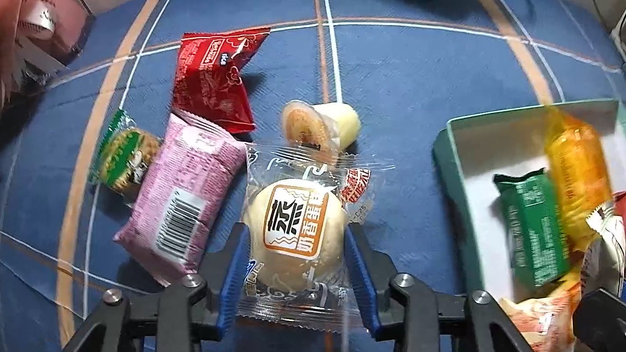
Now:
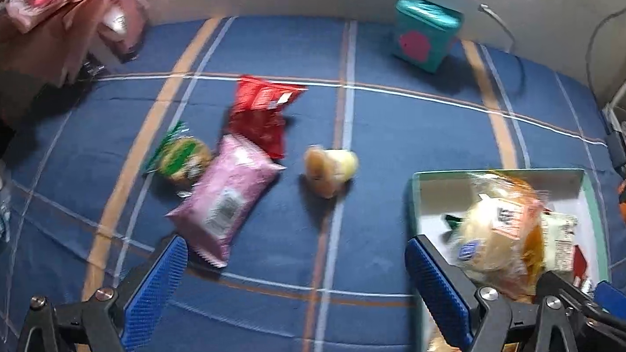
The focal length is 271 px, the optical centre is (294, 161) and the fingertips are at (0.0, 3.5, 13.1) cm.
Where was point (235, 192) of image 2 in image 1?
[189, 192]
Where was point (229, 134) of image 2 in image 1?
[172, 112]
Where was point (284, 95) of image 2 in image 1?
[241, 45]
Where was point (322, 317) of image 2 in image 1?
[345, 346]
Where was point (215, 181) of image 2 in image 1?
[160, 182]
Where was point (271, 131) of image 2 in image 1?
[231, 95]
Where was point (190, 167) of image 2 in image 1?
[134, 167]
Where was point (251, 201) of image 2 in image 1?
[217, 200]
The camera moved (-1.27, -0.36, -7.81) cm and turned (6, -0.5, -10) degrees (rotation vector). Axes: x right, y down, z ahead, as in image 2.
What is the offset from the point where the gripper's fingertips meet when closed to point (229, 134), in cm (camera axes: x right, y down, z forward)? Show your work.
In image 1: (172, 112)
Lens distortion: too large to triangulate
Depth by eye: about 25.3 cm
Right of the camera: about -6.2 cm
Down from the camera: about -2.6 cm
Offset = (right, down, depth) - fingertips = (-6.2, -2.6, 25.3) - (0.0, 3.5, 13.1) = (-6.2, -6.1, 12.2) cm
Would the fingertips close on that exact spot? no
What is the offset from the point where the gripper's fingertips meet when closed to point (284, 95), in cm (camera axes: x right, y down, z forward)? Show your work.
In image 1: (241, 45)
Lens distortion: too large to triangulate
Depth by eye: about 25.7 cm
Right of the camera = (x - centre x) * depth / focal length = (284 - 294) * 25.7 / 271 = -0.9 cm
Down from the camera = (y - centre y) * depth / focal length = (95 - 161) * 25.7 / 271 = -6.3 cm
Offset = (right, down, depth) - fingertips = (-0.9, -6.3, 25.7) - (0.0, 3.5, 13.1) = (-0.9, -9.8, 12.6) cm
Would the fingertips close on that exact spot? no
